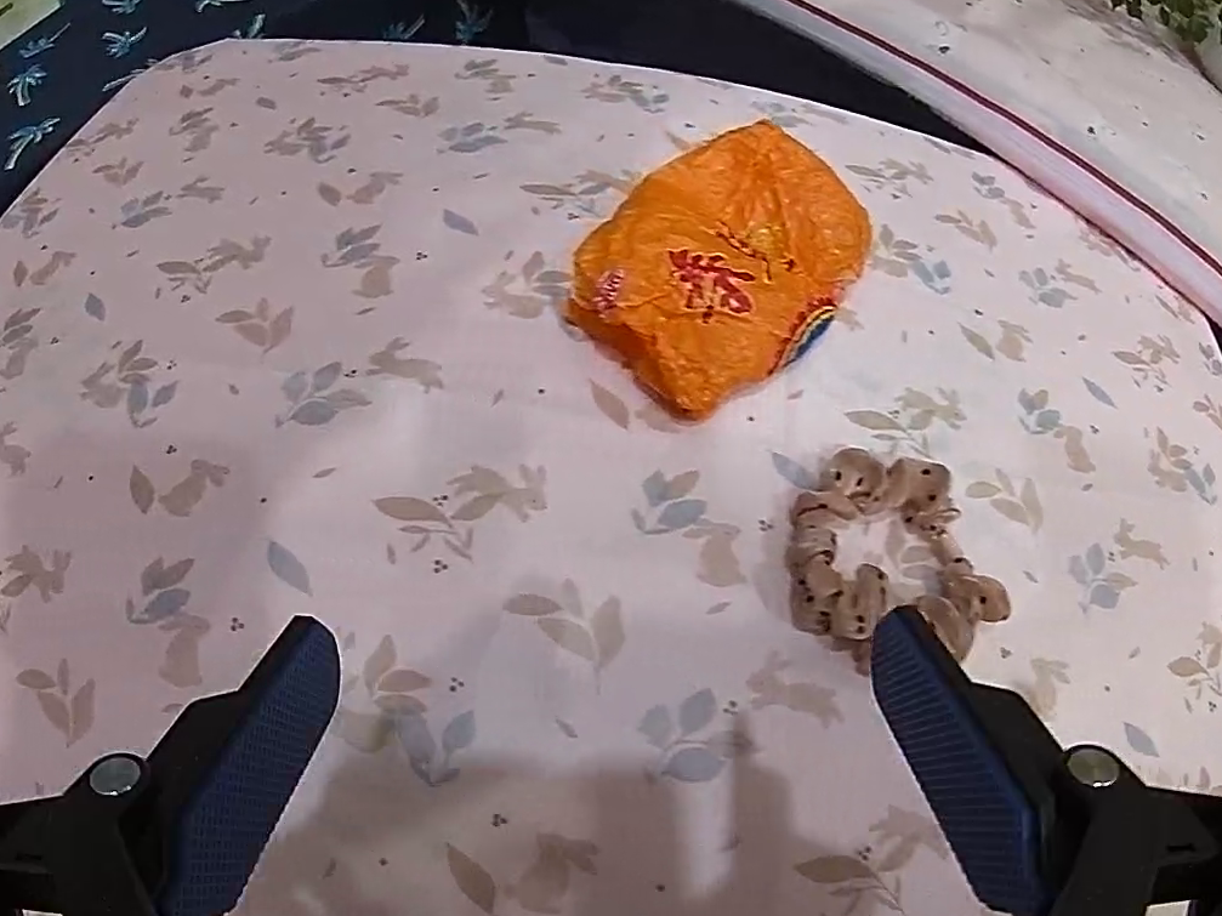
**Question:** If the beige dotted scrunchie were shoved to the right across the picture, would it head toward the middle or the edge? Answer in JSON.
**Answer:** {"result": "the edge"}

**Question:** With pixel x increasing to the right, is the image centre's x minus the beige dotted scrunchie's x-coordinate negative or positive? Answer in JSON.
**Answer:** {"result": "negative"}

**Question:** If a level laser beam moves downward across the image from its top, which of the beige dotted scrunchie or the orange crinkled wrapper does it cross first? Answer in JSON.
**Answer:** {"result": "the orange crinkled wrapper"}

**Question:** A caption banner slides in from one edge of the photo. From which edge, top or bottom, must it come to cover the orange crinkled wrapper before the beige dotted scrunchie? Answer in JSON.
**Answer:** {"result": "top"}

